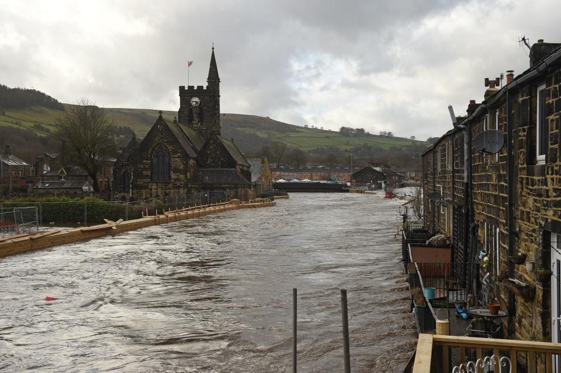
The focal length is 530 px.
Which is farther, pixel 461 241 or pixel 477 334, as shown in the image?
pixel 461 241

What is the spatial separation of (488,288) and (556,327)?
3883 millimetres

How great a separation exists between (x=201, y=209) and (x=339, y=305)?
109 ft

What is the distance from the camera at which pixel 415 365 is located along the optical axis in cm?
518

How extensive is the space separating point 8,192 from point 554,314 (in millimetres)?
66307

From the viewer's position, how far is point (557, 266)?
284 inches

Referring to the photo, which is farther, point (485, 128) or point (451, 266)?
point (451, 266)

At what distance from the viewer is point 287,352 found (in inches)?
426

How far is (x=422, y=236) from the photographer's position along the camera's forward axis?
22344 millimetres

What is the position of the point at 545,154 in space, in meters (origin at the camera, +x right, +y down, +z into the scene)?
(3.82, -0.46, 7.70)

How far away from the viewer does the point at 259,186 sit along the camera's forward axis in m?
76.8

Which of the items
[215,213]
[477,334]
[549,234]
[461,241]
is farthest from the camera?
[215,213]

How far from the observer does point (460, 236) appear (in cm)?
1695

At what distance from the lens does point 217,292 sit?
1596cm

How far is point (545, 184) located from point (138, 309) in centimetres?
1018

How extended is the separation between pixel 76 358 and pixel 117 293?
5.65 m

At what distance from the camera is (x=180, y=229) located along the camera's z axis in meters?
34.1

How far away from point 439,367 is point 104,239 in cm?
2458

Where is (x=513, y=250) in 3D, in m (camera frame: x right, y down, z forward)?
(4.04, 1.11, 9.23)

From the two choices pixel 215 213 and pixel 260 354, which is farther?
pixel 215 213

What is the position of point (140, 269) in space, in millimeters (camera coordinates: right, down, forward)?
(-5109, 3051, 19484)

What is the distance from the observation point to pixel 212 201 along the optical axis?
180 ft

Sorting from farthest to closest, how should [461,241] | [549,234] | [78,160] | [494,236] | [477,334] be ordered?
[78,160]
[461,241]
[494,236]
[477,334]
[549,234]
